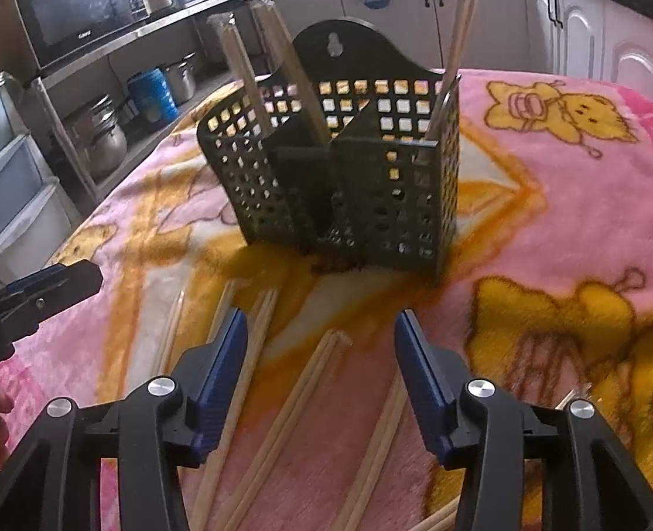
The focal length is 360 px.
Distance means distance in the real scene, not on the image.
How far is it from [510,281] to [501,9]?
1.50 metres

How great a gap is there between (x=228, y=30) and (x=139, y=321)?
26.0 centimetres

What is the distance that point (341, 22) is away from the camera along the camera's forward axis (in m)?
0.20

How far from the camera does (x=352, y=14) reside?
4.286 feet

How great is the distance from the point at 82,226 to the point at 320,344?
404 mm

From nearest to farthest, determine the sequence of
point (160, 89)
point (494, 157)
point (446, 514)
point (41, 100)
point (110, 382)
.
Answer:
point (446, 514) → point (110, 382) → point (494, 157) → point (41, 100) → point (160, 89)

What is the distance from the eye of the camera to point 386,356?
21.3 cm

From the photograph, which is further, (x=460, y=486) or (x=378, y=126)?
(x=378, y=126)

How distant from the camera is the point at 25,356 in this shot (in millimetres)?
273

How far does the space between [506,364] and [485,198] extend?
0.15 metres

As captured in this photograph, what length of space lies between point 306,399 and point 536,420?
0.15 m

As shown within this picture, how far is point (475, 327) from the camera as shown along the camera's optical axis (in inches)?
8.21

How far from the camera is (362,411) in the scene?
0.19 meters

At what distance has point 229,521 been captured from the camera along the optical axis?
15.7 cm

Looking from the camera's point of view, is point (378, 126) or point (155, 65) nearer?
point (378, 126)

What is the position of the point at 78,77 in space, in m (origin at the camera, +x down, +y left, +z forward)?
(-0.686, 0.946, 0.979)

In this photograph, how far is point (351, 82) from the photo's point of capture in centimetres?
23.2

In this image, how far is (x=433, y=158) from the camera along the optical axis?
17.1cm

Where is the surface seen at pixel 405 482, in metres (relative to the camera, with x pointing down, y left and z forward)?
(0.113, -0.041, 0.159)

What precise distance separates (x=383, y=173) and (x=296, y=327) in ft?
0.38

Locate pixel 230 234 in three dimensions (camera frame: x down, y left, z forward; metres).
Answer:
(-0.028, 0.089, 0.325)

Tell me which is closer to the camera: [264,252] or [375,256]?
[375,256]

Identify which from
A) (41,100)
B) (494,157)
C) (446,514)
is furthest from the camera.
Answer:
(41,100)
